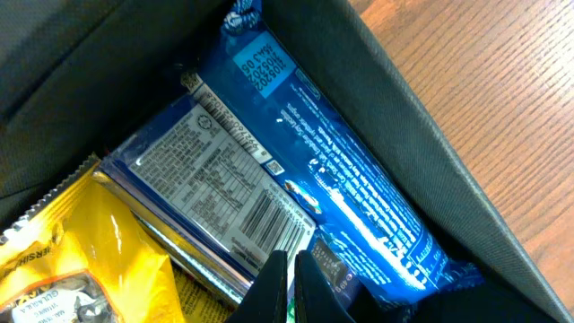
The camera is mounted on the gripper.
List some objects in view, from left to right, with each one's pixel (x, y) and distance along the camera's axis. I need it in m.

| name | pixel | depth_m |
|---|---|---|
| black fabric bin | [77, 76] | 0.069 |
| yellow snack bag | [82, 255] | 0.096 |
| blue snack package | [183, 166] | 0.093 |
| yellow snack bag | [198, 305] | 0.127 |
| blue snack package | [248, 83] | 0.101 |

